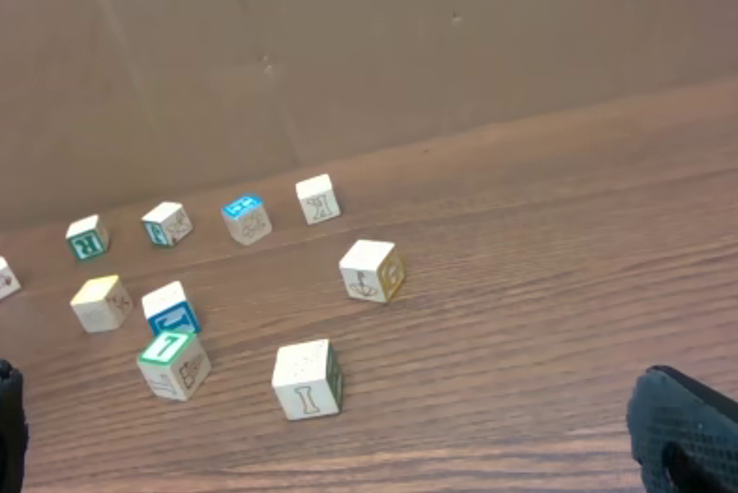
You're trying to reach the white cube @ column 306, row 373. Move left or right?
Left
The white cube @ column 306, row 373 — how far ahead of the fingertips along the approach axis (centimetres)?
18 centimeters
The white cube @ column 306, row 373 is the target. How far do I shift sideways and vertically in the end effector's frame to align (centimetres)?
Left: 2 centimeters and down: 16 centimeters
